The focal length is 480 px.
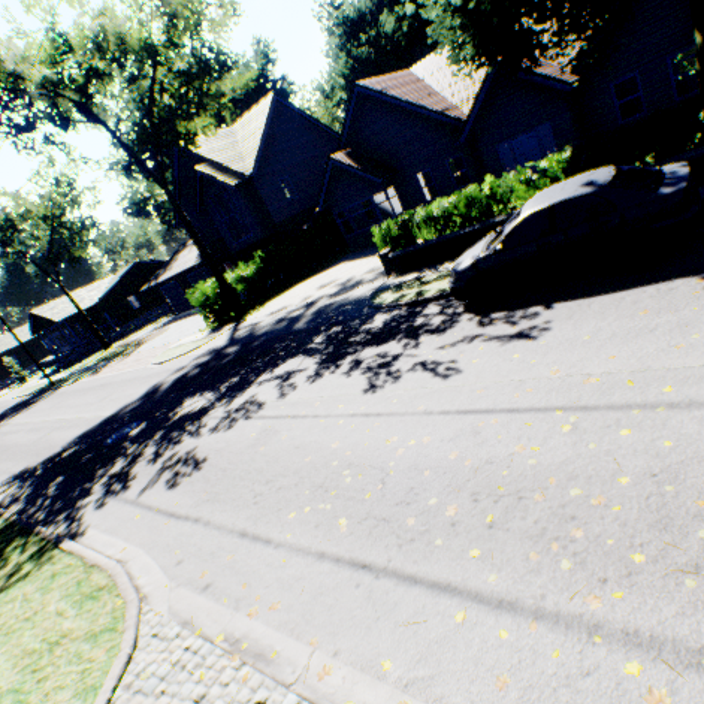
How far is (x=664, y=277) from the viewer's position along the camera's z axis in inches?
295

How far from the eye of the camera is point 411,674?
3.53 metres

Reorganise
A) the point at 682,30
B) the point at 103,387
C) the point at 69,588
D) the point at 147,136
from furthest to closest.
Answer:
the point at 103,387 > the point at 147,136 > the point at 682,30 > the point at 69,588

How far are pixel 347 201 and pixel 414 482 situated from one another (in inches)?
968

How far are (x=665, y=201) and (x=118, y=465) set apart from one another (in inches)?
509

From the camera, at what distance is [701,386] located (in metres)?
4.81

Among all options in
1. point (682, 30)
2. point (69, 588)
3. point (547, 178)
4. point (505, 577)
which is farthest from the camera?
point (682, 30)

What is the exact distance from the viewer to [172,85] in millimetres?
24283

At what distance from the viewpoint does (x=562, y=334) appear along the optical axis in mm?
7360

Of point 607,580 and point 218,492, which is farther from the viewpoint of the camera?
point 218,492

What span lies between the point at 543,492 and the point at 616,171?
270 inches

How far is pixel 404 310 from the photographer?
42.3 feet

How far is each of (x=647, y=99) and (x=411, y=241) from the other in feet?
37.5

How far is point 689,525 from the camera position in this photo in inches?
138

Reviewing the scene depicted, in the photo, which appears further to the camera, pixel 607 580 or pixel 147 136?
pixel 147 136

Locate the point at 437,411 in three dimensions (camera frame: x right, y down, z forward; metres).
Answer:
(1.29, 0.90, 7.02)

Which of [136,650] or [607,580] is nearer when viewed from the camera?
[607,580]

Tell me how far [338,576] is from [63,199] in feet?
171

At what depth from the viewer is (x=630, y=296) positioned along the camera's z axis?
743 centimetres

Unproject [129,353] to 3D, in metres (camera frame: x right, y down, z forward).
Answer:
(-16.10, 0.19, 36.39)

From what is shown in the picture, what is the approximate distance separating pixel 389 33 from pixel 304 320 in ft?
177

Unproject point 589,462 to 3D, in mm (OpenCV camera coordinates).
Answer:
(2403, 1118, 4604)

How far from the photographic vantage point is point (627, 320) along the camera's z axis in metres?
6.79
